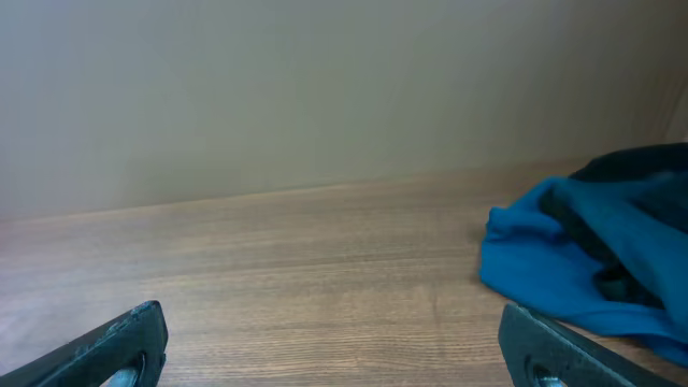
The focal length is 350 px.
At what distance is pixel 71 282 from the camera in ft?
1.518

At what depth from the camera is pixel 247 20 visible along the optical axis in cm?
50.8

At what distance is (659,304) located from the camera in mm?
269

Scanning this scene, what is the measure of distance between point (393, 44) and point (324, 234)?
30.0cm

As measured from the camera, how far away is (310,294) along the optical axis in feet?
1.242

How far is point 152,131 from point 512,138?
0.614 m

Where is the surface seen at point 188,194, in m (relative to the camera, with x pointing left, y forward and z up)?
(0.286, 0.653, -0.003)

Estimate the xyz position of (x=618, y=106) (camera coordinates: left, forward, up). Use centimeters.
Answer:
(-45.0, 55.9, 13.8)

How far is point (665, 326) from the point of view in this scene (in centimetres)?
25.6

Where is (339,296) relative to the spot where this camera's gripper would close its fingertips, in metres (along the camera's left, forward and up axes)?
(0.002, 0.274, -0.075)

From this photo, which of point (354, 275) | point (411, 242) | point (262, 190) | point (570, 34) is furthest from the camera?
point (262, 190)

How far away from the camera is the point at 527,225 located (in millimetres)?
395

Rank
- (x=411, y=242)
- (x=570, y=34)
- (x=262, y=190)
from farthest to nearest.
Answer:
1. (x=262, y=190)
2. (x=570, y=34)
3. (x=411, y=242)

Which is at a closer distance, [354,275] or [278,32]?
[354,275]

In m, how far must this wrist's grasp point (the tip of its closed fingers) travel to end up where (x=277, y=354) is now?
0.250

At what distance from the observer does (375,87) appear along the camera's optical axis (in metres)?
0.552

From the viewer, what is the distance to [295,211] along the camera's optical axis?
0.555 m

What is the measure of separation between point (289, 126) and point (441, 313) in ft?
1.267

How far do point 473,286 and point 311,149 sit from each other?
1.164 ft

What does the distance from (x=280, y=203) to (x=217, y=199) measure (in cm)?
13.6

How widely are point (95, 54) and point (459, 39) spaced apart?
55.9cm

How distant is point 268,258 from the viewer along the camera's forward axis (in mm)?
448

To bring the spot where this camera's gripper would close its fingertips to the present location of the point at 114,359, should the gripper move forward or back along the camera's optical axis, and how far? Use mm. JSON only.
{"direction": "back", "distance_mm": 22}

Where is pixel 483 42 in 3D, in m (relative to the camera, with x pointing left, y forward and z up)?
(-0.212, 0.517, 0.223)

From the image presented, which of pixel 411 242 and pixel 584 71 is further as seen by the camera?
pixel 584 71

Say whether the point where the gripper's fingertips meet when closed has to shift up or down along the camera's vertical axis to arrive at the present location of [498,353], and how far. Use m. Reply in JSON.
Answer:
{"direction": "down", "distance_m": 0.097}

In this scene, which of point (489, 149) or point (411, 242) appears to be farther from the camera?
point (489, 149)
